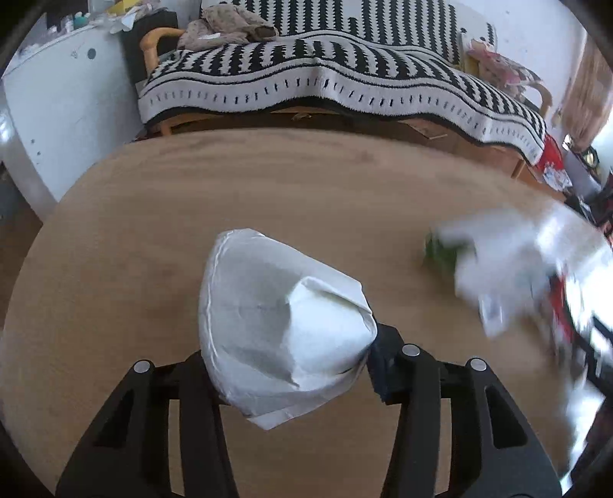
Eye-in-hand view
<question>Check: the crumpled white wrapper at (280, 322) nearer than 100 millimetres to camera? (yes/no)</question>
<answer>yes</answer>
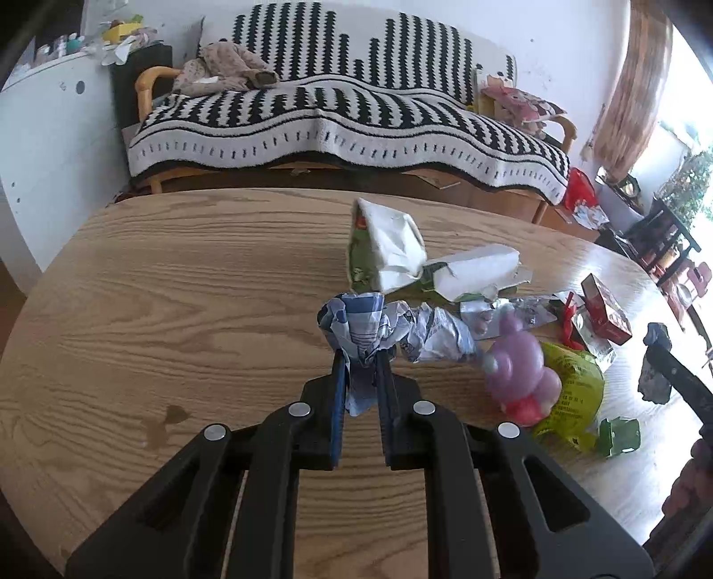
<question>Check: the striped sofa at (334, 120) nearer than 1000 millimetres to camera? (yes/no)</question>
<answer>yes</answer>
